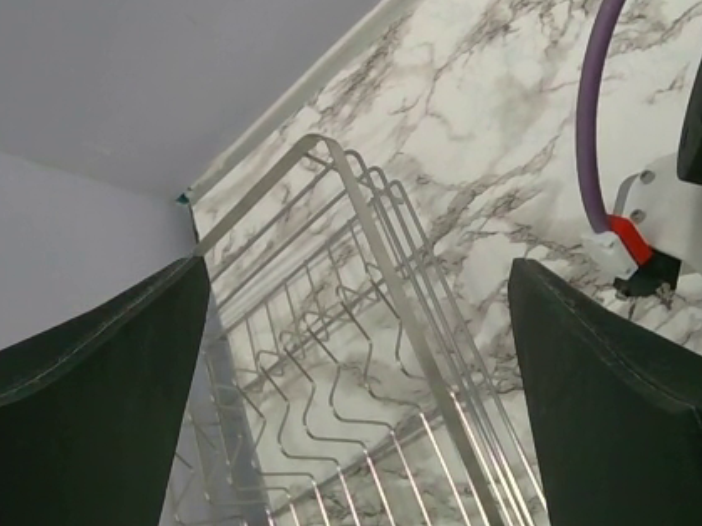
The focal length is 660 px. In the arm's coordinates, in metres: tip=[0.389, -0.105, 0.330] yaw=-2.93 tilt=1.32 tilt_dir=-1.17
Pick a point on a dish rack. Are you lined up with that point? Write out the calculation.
Dish rack: at (352, 453)
Where the gripper would land, going straight down: (679, 384)
Error right in the picture ≈ -0.246 m
Error up in the picture ≈ -0.037 m
Picture right, in the arm's axes = (cos(yaw), sin(yaw)) = (cos(-2.93), sin(-2.93)) = (-0.978, -0.210)
Picture up, in the arm's axes = (-sin(yaw), cos(yaw)) = (0.210, -0.978)
Move = error right × picture right + error up × picture up = -0.246 × (-0.978, -0.210) + (-0.037) × (0.210, -0.978) = (0.233, 0.088) m
Goal = tip + move = (0.389, -0.105) + (0.233, 0.088) = (0.622, -0.017) m
Distance to move = √(0.233² + 0.088²) = 0.249 m
Lined up (within 0.02 m)? 0.249 ≥ 0.02, so no
